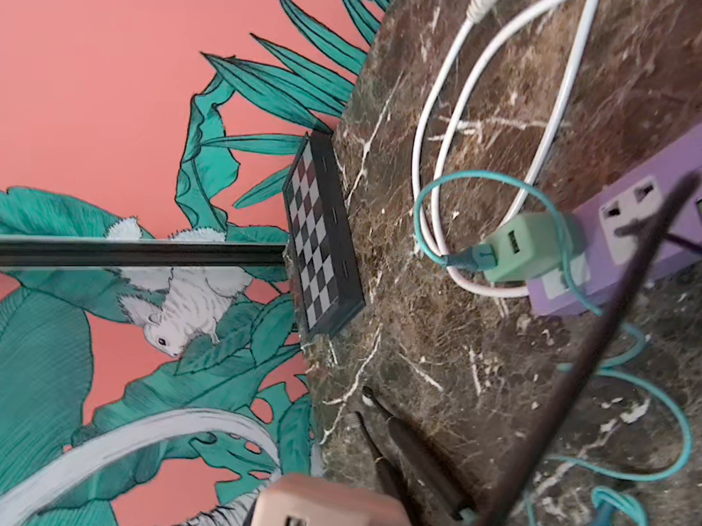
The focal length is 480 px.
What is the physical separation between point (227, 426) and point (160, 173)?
0.39m

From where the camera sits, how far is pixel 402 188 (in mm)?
536

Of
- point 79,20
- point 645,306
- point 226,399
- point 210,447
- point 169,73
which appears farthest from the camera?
point 226,399

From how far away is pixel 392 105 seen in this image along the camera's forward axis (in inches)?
21.97

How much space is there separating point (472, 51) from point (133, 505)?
0.69 metres

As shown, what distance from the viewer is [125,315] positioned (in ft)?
2.62

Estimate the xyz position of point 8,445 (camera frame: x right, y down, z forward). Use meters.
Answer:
(-0.486, 0.241, 0.639)

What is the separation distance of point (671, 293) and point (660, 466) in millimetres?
94

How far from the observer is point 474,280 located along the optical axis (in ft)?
1.39

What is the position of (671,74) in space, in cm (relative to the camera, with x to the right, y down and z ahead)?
(17.6, -9.4, 28.3)

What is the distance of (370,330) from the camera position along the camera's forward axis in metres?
0.60

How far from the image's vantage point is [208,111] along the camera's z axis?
671mm

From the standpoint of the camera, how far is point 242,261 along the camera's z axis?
919 mm

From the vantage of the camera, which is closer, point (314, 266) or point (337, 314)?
point (337, 314)

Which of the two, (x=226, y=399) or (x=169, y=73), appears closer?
(x=169, y=73)

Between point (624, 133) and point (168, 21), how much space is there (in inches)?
19.05

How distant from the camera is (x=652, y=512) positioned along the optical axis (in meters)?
0.27

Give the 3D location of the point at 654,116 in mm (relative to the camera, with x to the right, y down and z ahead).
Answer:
(173, -76, 290)

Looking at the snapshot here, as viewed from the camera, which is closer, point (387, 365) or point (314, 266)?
point (387, 365)

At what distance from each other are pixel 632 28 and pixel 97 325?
78.0 centimetres

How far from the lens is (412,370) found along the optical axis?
1.673 feet

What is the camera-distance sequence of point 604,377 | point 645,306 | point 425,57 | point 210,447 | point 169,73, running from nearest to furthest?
point 645,306 < point 604,377 < point 425,57 < point 169,73 < point 210,447

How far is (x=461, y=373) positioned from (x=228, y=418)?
48.2 cm
